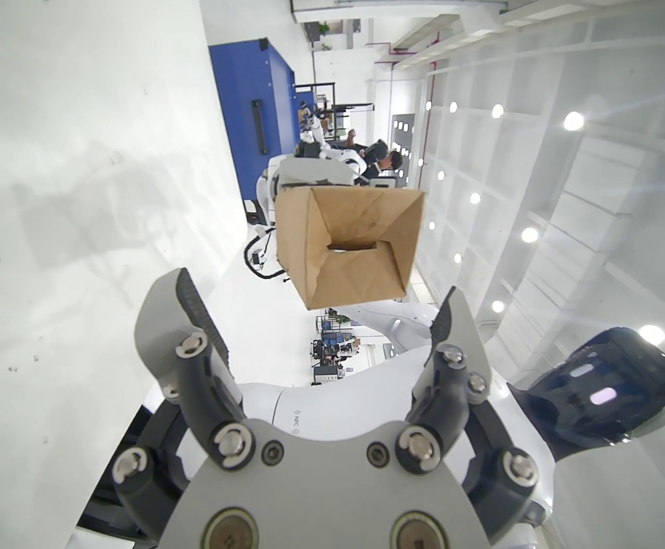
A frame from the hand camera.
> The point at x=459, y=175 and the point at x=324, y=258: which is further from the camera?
point at x=459, y=175
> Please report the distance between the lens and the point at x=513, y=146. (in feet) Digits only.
16.0
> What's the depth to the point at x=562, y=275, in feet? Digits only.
15.1
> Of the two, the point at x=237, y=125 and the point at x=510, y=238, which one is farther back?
point at x=510, y=238
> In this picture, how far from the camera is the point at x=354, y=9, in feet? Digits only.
14.8
